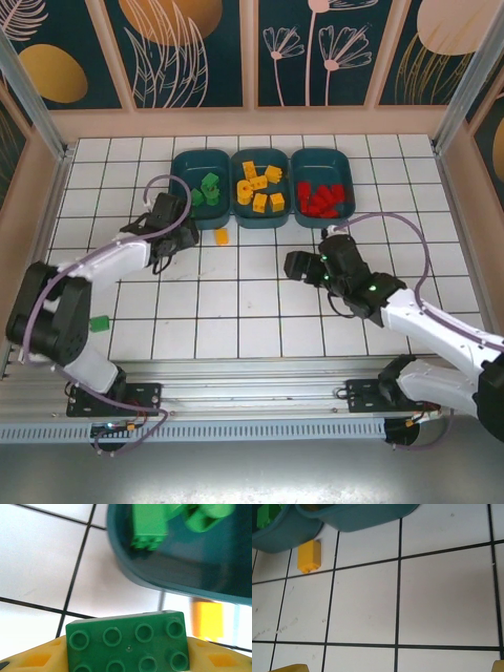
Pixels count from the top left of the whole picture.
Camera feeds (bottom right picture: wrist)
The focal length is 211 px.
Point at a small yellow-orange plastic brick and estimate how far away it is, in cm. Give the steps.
Position in the image: (310, 556)
Opposite edges: (309, 541), (309, 572)
Size in the image = 572 − 541 = 31 px
Actual size ≈ 4.5 cm
Depth = focal length × actual size ÷ size in the image = 211 × 4.5 ÷ 31 = 30.6 cm
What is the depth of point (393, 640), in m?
0.224
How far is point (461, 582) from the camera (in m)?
0.207
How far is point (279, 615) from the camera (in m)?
0.318
